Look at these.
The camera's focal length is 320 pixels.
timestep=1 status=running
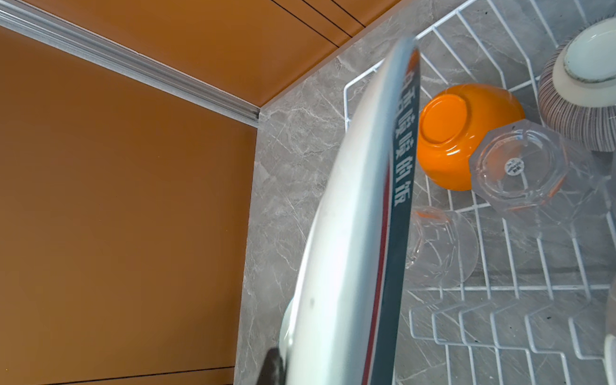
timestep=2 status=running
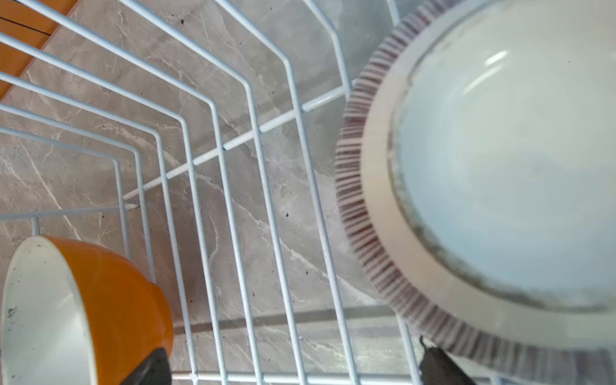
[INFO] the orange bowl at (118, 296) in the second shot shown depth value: 14.8 centimeters.
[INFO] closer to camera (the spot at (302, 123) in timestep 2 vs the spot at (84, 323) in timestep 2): The spot at (84, 323) in timestep 2.
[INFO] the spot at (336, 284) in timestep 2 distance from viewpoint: 16.1 centimeters.
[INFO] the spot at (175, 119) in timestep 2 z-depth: 22.5 centimeters.
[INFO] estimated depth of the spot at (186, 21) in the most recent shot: 21.9 centimeters.
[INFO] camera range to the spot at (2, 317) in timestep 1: 52.3 centimeters.
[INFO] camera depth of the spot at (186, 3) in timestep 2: 21.8 centimeters.
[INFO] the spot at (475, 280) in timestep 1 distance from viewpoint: 36.1 centimeters.
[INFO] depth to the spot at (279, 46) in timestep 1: 68.5 centimeters.
